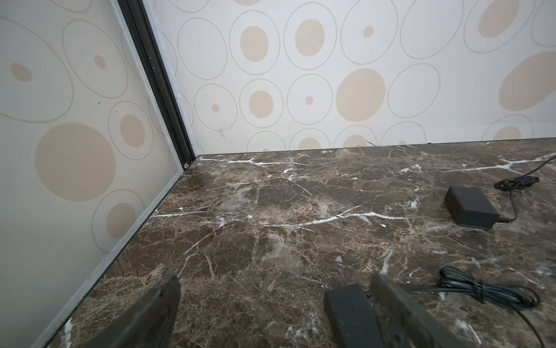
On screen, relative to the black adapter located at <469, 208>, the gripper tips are lower.
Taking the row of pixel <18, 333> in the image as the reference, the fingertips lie above it.
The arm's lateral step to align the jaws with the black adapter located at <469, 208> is 243 millimeters right.
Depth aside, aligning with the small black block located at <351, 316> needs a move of 64 millimeters right and 83 millimeters down.
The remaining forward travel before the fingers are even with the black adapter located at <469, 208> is 133 millimeters.
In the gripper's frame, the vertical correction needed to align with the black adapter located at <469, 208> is 55 millimeters down.
